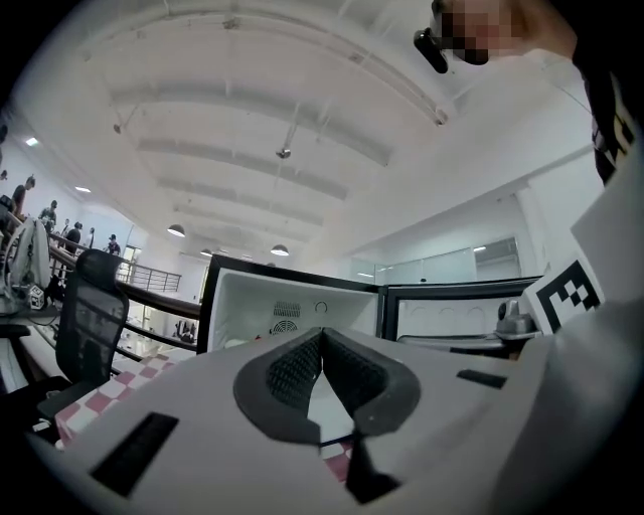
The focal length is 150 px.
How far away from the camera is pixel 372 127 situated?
193.5 centimetres

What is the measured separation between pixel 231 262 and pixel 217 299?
7.2 centimetres

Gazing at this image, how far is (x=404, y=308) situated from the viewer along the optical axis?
317mm

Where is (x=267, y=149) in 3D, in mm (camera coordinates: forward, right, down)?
(2407, -1020, -1976)

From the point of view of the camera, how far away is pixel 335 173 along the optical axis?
9.770ft

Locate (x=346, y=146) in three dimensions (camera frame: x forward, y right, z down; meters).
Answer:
(2.296, 0.430, -1.897)

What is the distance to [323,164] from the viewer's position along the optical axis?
2791 mm

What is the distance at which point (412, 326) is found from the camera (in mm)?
295

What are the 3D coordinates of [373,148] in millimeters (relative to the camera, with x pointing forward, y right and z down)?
(2282, 915, -1889)

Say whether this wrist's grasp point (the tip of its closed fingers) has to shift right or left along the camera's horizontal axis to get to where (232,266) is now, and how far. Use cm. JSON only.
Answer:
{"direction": "left", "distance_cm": 17.2}

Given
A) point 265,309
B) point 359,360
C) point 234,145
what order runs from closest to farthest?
point 359,360 < point 265,309 < point 234,145

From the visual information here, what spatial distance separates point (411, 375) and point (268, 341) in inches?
3.00

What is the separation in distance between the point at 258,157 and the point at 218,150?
82.6 cm

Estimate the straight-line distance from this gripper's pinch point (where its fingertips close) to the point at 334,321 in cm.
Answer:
45.5

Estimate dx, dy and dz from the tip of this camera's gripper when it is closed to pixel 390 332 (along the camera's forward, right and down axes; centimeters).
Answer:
(21.3, 15.7, 13.3)

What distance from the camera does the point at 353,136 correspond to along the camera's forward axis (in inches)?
84.02

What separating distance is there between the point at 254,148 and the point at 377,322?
10.742ft

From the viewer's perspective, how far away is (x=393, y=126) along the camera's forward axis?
182.8cm

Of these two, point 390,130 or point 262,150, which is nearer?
point 390,130

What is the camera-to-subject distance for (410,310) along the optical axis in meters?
0.31

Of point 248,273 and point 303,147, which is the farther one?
point 303,147

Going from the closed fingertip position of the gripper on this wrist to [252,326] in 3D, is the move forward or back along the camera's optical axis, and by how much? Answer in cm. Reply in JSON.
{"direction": "forward", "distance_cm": 30.5}

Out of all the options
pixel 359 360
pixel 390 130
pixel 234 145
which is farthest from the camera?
pixel 234 145

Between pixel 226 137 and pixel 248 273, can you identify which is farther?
pixel 226 137

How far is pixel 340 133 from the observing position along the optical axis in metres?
2.11

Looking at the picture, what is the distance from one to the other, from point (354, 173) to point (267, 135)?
1847mm

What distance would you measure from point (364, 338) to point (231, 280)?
0.28 meters
